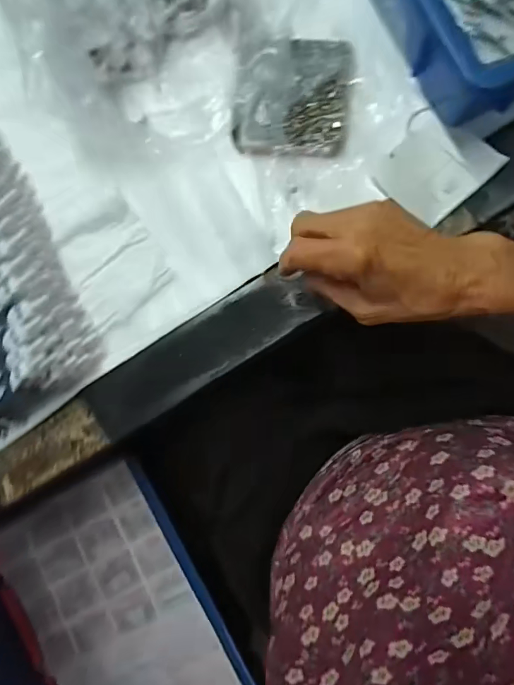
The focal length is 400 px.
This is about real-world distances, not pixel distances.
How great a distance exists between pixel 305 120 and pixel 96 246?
0.213 metres

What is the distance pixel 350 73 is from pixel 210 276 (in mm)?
207

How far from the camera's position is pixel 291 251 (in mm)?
245

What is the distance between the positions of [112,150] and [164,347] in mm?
181

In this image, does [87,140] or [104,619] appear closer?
[87,140]

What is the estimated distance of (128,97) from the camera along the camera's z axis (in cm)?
35.7

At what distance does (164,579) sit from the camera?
0.522 metres

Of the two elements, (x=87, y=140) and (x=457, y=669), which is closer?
(x=457, y=669)

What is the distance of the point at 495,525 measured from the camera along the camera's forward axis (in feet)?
0.803

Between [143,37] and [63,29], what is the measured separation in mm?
68

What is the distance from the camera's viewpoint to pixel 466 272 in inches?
8.68

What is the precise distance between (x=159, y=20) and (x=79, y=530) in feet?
1.938

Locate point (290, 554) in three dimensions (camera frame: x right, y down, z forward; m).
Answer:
(0.029, 0.180, 0.341)

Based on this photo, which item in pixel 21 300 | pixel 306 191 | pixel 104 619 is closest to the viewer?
pixel 21 300

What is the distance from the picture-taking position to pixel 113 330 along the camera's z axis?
346 mm

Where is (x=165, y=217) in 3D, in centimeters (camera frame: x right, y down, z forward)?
(-8.0, -10.9, 34.8)

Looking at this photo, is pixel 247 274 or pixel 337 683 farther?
pixel 247 274

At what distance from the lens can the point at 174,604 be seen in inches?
20.33

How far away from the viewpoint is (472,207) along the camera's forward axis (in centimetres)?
32.8

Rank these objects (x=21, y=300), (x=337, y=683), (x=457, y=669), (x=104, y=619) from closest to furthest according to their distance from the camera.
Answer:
(x=457, y=669)
(x=337, y=683)
(x=21, y=300)
(x=104, y=619)

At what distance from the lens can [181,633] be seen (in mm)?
512

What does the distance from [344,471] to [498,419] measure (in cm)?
15.0

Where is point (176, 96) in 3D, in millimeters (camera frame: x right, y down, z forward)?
(-73, -223, 363)
